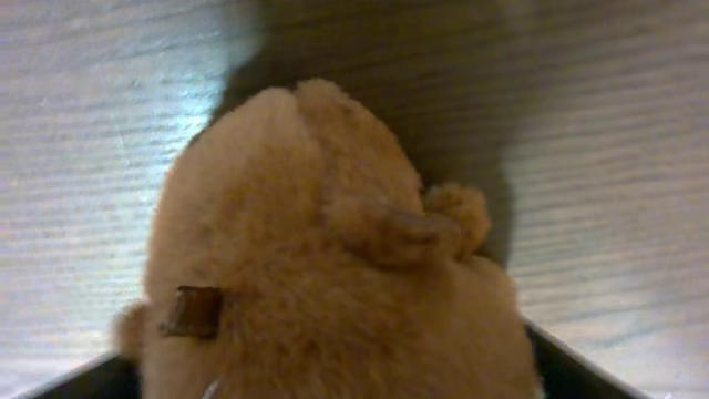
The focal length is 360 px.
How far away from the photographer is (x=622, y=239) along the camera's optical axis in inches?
4.74

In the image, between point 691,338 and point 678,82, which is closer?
point 678,82

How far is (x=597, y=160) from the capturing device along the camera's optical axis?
0.102 m

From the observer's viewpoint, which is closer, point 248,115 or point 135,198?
point 248,115

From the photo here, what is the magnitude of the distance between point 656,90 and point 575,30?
0.095 ft

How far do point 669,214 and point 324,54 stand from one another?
118 millimetres

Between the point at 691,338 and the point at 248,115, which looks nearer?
the point at 248,115

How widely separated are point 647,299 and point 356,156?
0.476ft

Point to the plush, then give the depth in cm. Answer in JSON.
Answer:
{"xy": [321, 255], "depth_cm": 5.5}

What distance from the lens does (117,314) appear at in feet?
0.491

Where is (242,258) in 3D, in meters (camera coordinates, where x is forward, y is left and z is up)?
(0.056, 0.017, -0.009)

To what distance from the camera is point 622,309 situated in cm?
14.3

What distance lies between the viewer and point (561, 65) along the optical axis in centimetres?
8.6

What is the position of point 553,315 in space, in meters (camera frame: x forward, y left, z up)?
(0.145, -0.082, -0.048)

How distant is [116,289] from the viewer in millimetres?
140

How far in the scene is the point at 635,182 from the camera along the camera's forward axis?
4.18 inches

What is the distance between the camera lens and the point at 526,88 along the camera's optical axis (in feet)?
0.295

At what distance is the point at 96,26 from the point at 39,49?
0.055 ft
